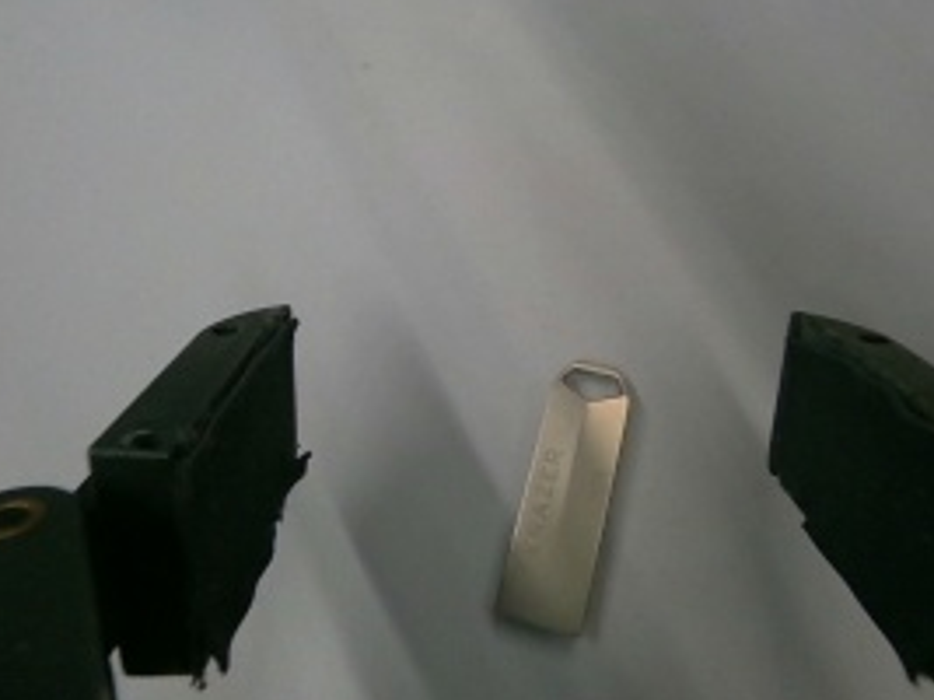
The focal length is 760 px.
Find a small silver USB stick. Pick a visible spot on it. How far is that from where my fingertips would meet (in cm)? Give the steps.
Where the fingertips would meet: pixel (520, 345), depth ≈ 11.2 cm
Small silver USB stick: pixel (568, 498), depth ≈ 11.2 cm
Ahead = object depth - fingertip depth = 11.2 - 11.2 = 0.0 cm
Right of the fingertips ≈ 0.7 cm
Down from the fingertips ≈ 2.3 cm
Total distance = √(ahead² + right² + down²) = √(0.0² + 0.7² + 2.3²) = 2.4 cm
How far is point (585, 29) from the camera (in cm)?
14.5
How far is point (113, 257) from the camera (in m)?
0.138
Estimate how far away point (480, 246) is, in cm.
13.0
